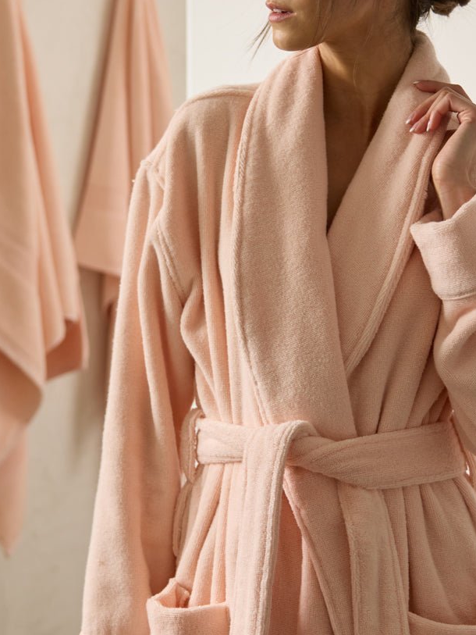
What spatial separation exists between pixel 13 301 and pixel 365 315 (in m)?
1.11

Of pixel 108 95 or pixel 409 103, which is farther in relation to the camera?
pixel 108 95

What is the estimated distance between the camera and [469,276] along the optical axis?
3.02ft

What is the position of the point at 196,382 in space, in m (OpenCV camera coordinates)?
(-0.04, 0.07, 1.07)

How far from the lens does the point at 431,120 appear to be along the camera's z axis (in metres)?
0.99

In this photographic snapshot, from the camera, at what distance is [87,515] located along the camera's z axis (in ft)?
7.66

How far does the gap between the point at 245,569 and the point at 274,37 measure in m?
0.49

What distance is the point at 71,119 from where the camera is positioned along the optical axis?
7.28 feet

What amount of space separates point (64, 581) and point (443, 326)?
1539mm

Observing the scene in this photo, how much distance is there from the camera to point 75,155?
224 cm

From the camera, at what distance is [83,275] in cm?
229

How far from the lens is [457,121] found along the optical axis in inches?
40.3

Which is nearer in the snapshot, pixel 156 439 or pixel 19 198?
pixel 156 439

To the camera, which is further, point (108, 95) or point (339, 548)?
point (108, 95)

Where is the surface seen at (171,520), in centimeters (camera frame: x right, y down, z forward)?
(-7, 21, 109)

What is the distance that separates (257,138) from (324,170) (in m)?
0.07

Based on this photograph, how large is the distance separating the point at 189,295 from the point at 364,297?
7.0 inches

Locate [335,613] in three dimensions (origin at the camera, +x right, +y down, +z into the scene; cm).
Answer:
(9, 27, 95)

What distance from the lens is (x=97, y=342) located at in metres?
2.31

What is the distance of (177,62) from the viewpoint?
2502 mm

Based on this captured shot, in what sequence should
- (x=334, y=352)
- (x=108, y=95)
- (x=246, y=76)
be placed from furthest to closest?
(x=108, y=95) > (x=246, y=76) > (x=334, y=352)

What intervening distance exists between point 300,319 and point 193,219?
0.16 meters

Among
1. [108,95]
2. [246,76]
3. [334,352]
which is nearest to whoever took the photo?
[334,352]
